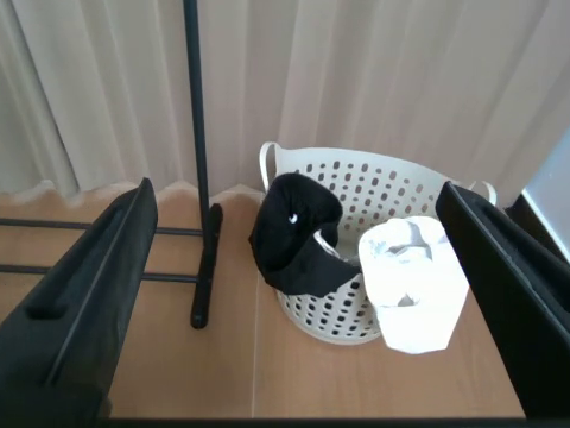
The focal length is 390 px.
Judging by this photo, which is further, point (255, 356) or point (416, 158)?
point (416, 158)

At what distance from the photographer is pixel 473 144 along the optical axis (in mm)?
1135

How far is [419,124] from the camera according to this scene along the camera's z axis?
1.080 meters

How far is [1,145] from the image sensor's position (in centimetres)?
105.6

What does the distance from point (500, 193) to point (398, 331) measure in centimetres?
85.9

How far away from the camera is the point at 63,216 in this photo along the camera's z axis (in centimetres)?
113.1

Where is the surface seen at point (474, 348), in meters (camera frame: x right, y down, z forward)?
(0.467, 0.333, 0.966)

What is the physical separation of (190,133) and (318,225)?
21.52 inches

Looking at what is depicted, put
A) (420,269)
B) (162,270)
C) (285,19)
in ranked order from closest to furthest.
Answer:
(420,269) → (285,19) → (162,270)

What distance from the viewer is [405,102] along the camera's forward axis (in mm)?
1032

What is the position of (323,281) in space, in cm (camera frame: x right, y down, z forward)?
(6.3, 10.9, 63.1)

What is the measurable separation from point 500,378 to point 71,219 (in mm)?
1217

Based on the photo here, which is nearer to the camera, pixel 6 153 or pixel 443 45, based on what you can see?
pixel 443 45

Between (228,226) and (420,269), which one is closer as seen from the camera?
(420,269)

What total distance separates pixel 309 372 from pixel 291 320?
12.4cm

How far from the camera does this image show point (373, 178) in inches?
38.55

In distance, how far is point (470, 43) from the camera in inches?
36.27

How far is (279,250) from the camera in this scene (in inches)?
26.29

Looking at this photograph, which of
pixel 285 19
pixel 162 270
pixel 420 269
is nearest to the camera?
pixel 420 269

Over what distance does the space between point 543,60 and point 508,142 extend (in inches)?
9.53

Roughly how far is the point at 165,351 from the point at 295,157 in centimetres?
53.3

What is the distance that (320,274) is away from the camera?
24.78 inches

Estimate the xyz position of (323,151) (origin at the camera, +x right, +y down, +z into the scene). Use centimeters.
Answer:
(9.2, -15.0, 93.1)
